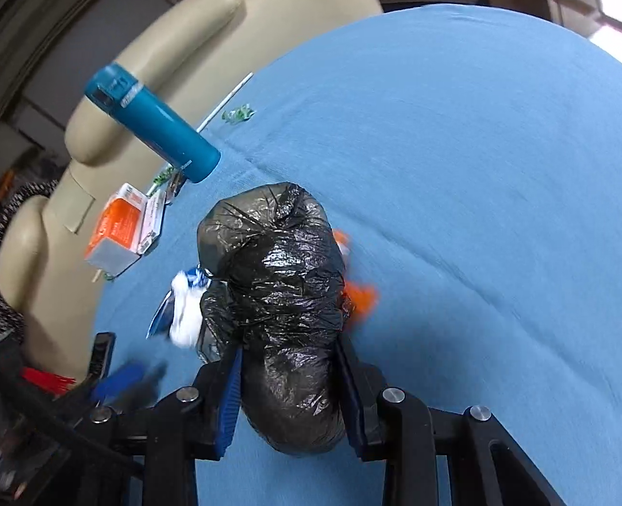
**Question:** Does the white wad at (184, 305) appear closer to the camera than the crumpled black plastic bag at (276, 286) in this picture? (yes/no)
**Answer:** No.

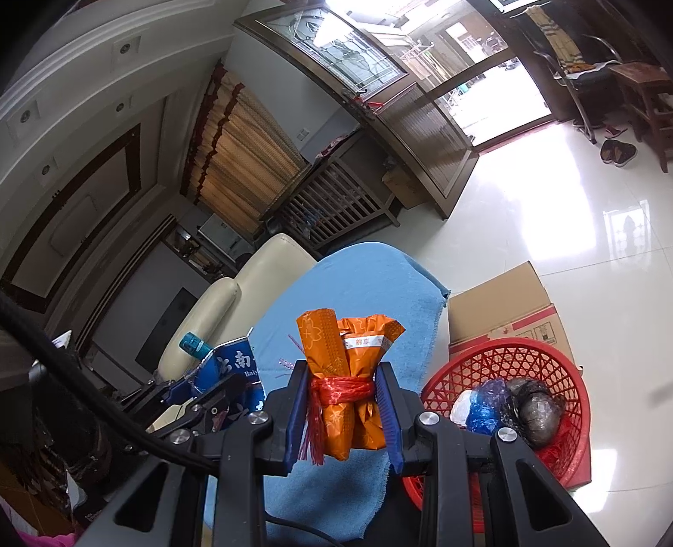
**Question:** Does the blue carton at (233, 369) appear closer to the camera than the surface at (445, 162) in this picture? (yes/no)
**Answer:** Yes.

